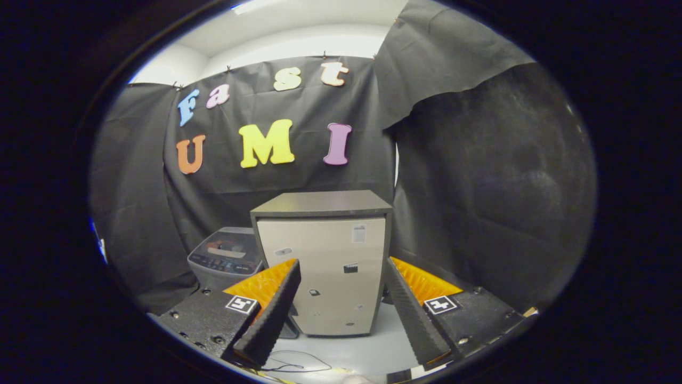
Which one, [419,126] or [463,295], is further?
[419,126]

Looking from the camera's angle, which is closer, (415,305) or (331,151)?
(415,305)

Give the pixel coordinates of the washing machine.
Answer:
(226, 258)

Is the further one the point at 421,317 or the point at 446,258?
the point at 446,258

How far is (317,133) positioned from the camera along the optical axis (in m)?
0.697

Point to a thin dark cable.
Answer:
(298, 365)

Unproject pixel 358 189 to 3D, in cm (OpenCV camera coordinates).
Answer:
(6.1, -4.9, 79.4)

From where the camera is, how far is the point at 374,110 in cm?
71.8

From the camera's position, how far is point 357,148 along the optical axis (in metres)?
0.747

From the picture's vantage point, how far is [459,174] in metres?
0.575

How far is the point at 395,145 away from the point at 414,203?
33.4 cm

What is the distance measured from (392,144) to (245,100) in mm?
747

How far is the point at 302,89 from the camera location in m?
0.627

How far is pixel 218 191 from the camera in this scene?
67.5 cm

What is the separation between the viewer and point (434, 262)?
70.2 centimetres

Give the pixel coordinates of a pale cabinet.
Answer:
(325, 266)

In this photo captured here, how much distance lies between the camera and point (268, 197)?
2.397ft

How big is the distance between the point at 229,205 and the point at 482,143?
43.65 inches

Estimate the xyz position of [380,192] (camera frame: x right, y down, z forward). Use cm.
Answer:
(16.6, -3.4, 81.1)

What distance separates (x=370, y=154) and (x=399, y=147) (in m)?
0.172
